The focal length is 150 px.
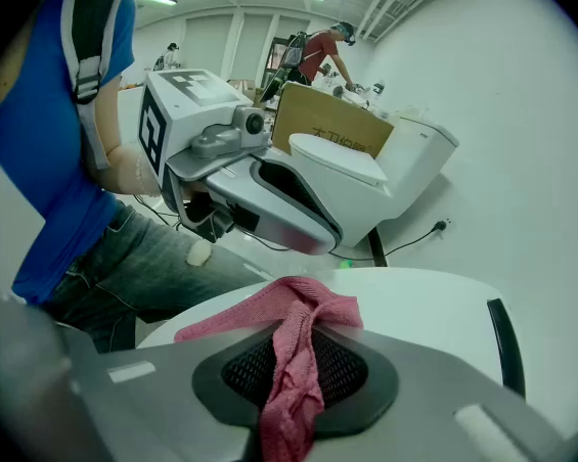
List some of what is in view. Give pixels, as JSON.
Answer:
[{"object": "cloth", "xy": [289, 377]}]

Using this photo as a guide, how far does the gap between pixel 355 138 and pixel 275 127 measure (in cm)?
48.3

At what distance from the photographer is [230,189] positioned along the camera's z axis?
0.096 metres

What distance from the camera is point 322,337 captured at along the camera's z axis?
0.255ft

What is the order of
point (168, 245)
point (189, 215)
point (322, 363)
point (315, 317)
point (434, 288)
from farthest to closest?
point (168, 245), point (434, 288), point (189, 215), point (315, 317), point (322, 363)

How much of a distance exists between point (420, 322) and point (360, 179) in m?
0.545

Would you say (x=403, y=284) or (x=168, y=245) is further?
(x=168, y=245)

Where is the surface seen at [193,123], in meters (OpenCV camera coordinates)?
(-0.061, -0.069, 0.080)

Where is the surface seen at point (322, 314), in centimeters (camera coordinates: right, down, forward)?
(2.3, 5.7, 9.5)

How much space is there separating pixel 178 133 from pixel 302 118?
0.942 meters

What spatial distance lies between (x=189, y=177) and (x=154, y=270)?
25.8 centimetres

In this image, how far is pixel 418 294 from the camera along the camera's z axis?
13.9 centimetres

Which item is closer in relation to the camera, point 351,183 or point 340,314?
point 340,314

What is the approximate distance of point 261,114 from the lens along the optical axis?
0.370 ft

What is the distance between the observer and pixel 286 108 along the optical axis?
2.517 ft

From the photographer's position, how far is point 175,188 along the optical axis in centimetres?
9.2

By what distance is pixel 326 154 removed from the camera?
22.76 inches

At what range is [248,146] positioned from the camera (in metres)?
0.123
